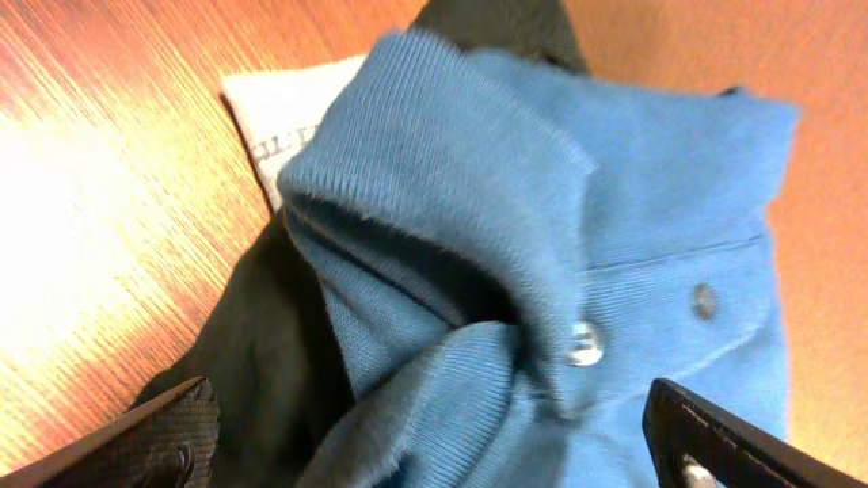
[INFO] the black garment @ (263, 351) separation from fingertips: 4 inches.
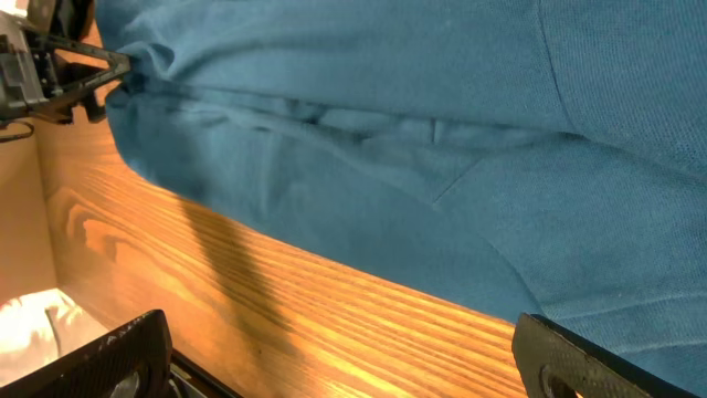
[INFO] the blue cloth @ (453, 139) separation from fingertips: 6 inches.
